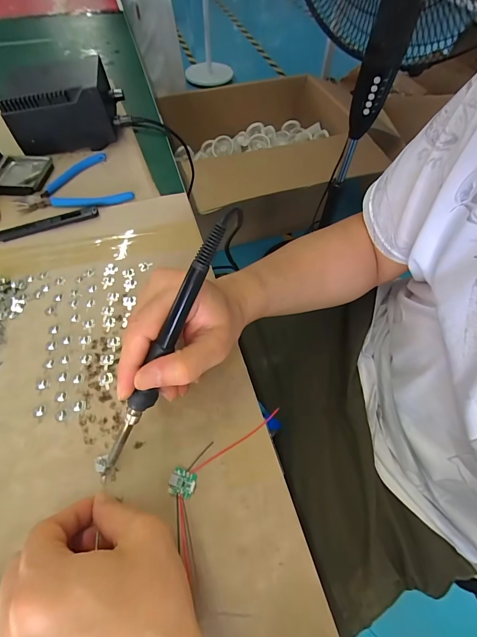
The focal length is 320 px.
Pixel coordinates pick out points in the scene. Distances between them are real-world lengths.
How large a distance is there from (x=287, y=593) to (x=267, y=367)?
0.273 metres

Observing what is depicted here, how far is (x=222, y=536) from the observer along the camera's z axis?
243mm

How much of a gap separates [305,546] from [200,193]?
0.937m

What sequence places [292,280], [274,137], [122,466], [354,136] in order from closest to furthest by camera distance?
[122,466], [292,280], [354,136], [274,137]

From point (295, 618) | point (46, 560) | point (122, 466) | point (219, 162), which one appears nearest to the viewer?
point (46, 560)

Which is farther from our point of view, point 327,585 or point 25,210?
point 25,210

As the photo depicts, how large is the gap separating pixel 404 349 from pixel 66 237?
1.367ft

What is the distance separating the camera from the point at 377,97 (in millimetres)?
689

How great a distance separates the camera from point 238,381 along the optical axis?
301mm

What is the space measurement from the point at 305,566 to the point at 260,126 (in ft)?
5.211

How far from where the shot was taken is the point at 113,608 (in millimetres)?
157

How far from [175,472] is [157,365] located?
96 millimetres

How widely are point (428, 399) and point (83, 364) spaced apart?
1.112 feet

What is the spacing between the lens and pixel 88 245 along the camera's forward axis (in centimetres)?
37.9

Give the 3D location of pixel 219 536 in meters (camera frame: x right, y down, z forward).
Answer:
(-0.014, 0.156, 0.243)

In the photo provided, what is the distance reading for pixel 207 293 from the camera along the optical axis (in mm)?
238

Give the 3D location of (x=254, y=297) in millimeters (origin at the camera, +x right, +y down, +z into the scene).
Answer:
(14, -20, 296)

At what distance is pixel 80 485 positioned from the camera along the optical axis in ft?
0.835

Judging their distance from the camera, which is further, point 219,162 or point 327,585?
point 219,162

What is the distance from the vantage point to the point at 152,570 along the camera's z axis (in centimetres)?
17.3

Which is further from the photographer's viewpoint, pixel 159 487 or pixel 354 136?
pixel 354 136

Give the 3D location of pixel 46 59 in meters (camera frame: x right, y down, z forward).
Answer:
(-0.442, -0.595, 0.692)

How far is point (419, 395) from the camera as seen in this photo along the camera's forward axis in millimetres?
341
